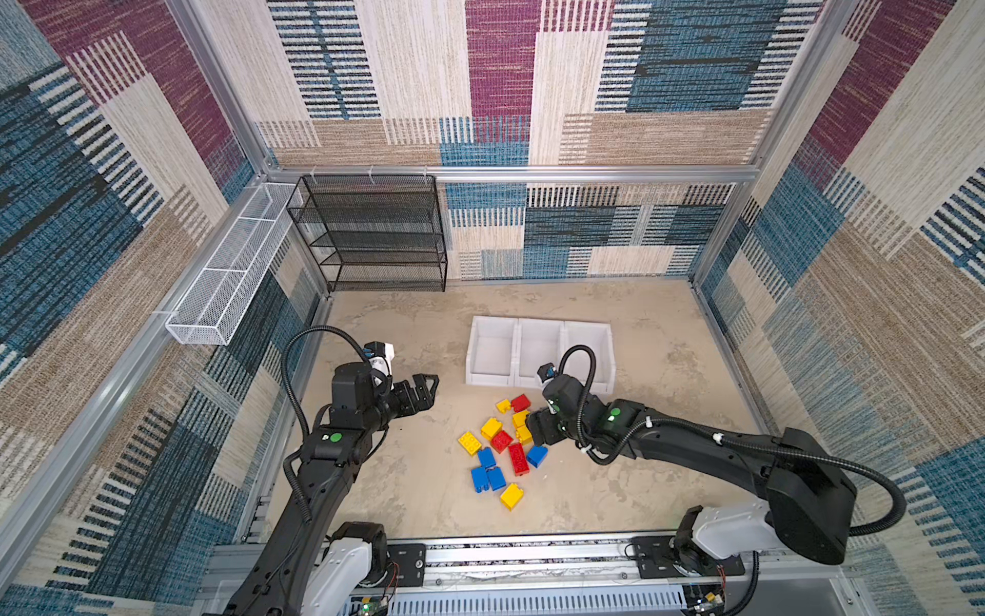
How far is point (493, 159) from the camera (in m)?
0.96
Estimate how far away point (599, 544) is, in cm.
78.6
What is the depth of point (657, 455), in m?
0.57
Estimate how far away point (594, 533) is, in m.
0.80
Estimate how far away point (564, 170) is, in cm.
96.6
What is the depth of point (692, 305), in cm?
116.4
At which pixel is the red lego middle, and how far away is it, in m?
(500, 441), 0.891 m
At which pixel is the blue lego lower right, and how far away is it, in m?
(495, 476), 0.850 m
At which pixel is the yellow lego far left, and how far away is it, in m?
(470, 443), 0.887 m
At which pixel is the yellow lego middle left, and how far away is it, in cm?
(492, 427), 90.2 cm
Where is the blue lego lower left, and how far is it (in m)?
(480, 482), 0.824 m
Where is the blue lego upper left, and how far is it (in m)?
(486, 456), 0.881 m
